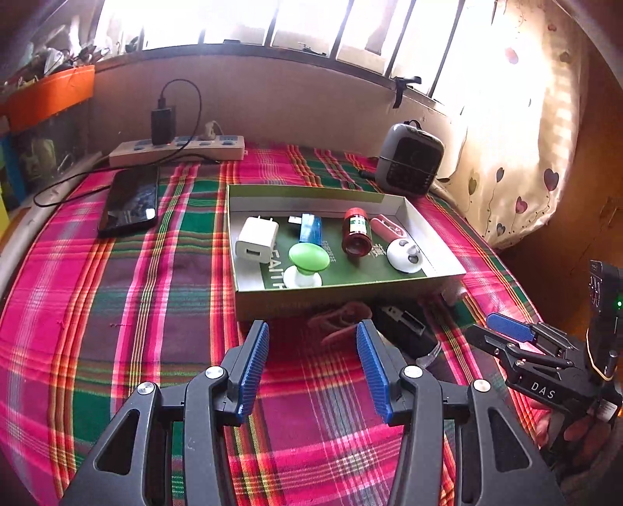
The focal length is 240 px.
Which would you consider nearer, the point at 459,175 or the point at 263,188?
the point at 263,188

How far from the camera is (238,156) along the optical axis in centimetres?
36.9

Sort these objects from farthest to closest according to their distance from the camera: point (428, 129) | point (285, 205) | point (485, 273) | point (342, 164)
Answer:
1. point (428, 129)
2. point (342, 164)
3. point (485, 273)
4. point (285, 205)

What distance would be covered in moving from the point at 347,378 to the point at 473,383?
10.8 centimetres

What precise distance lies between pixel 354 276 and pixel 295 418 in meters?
0.144

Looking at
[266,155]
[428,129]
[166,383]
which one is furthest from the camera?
[428,129]

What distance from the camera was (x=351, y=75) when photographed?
0.401 meters

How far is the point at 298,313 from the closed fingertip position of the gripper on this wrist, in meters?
0.048

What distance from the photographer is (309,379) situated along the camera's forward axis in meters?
0.152

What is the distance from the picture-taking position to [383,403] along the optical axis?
0.229 ft

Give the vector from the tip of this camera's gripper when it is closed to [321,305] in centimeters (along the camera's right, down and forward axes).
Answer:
(0.8, -0.4, 4.9)

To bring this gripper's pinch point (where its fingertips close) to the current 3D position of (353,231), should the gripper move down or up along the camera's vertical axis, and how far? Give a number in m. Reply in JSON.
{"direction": "up", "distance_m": 0.068}

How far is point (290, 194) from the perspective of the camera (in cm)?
26.8

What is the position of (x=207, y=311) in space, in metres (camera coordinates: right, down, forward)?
(-0.079, 0.036, 0.169)

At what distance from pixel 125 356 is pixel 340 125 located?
1.844ft

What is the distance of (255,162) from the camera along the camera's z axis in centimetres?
37.8

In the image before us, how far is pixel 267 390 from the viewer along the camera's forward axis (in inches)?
5.48

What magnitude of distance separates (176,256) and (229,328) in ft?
0.294

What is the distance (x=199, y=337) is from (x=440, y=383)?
0.497ft

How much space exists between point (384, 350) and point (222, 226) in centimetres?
20.9

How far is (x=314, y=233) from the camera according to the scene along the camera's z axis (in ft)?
0.786

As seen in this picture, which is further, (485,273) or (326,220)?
(485,273)

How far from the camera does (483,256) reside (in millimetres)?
354

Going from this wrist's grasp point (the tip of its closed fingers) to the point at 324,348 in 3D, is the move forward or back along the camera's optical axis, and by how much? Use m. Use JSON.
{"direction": "forward", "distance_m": 0.042}

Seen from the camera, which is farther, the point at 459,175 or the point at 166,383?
the point at 459,175

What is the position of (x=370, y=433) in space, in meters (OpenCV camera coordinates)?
(0.040, 0.115, 0.130)

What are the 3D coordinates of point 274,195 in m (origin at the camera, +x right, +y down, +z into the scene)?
(-0.042, -0.078, 0.263)
